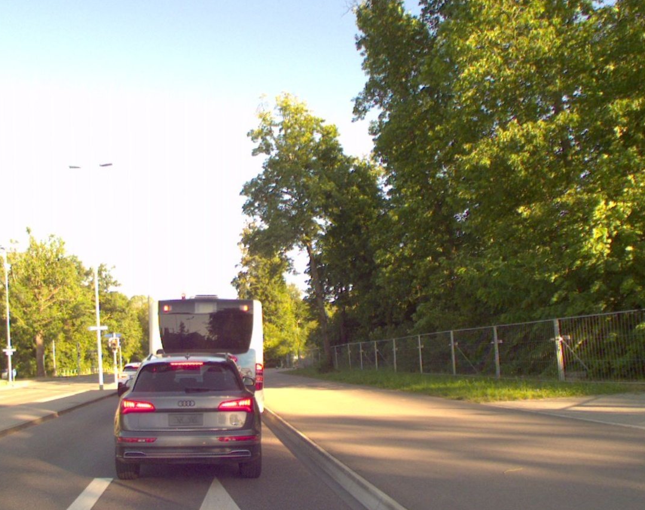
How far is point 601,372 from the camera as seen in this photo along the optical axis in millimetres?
18483

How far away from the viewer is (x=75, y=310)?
64.9 meters

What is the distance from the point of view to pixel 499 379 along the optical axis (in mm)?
20055

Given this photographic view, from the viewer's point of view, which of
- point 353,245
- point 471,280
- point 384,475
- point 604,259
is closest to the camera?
point 384,475

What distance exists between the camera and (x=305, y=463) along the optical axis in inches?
324

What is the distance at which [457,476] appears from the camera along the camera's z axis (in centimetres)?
651

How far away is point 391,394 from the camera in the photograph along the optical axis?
18.9m

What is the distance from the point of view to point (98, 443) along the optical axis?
32.1 ft

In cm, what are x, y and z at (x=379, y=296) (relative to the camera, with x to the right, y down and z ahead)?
(319, 267, 3745)

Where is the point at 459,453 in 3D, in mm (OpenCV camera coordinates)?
(1739, 2587, 7847)

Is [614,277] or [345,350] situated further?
[345,350]

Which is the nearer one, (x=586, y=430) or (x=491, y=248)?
(x=586, y=430)

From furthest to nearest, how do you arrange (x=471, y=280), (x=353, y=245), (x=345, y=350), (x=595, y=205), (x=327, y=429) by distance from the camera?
(x=345, y=350) > (x=353, y=245) > (x=471, y=280) > (x=595, y=205) > (x=327, y=429)

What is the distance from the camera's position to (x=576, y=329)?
20.2m

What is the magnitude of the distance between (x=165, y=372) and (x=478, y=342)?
71.1 feet

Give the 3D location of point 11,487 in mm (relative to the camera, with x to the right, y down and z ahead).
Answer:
(-3789, 2768, 6172)

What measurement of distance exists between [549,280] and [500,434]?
479 inches

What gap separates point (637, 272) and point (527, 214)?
3.90 m

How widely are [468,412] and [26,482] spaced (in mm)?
9132

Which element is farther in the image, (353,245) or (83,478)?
(353,245)

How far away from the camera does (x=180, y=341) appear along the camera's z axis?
1223 cm

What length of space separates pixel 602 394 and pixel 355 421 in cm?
700

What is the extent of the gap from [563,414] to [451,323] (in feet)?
49.1
